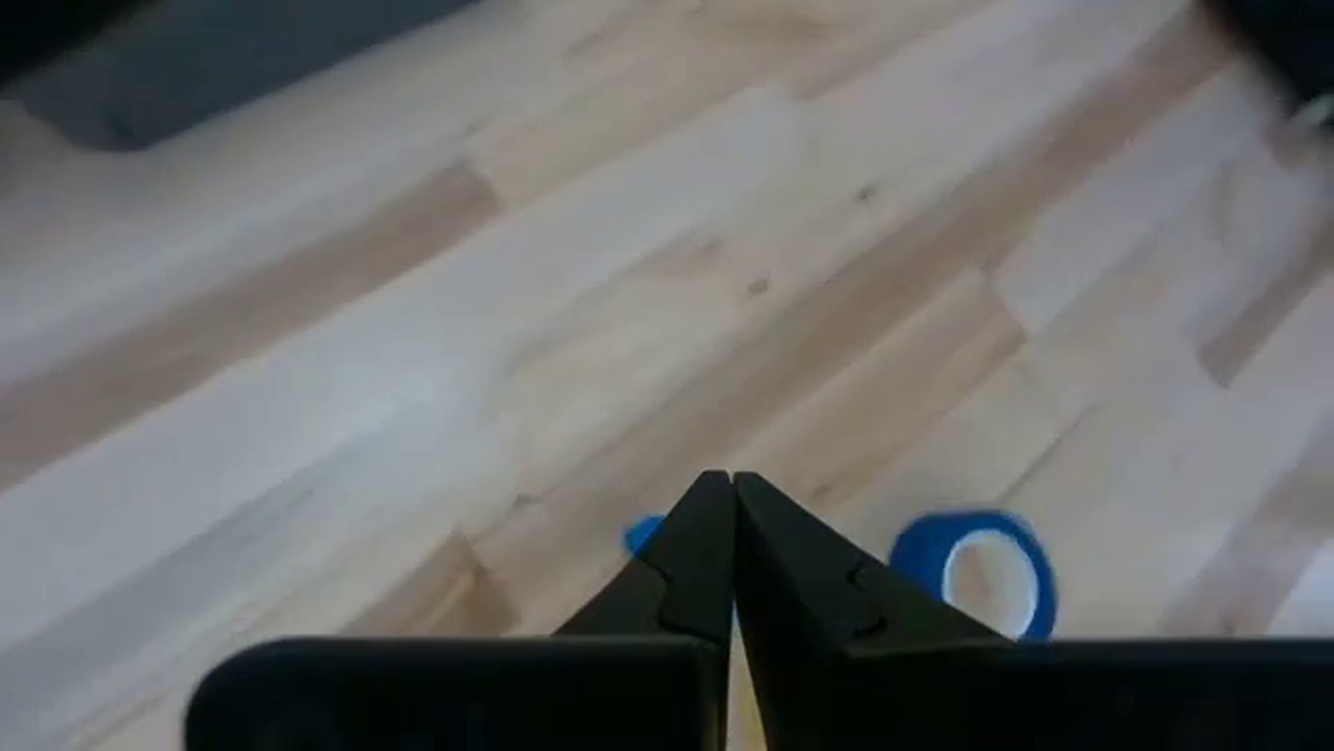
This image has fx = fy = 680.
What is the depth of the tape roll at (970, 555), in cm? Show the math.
Actual size ≈ 6.2 cm
Edges: (912, 523), (1056, 600)
Size in the image = √((1056 − 912)² + (600 − 523)²) = 163 px
Distance from the camera = focal length × actual size / size in the image = 680 × 6.2 / 163 = 25.9 cm
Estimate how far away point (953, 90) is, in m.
0.35
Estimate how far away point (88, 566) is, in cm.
20.9
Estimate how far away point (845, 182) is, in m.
0.32
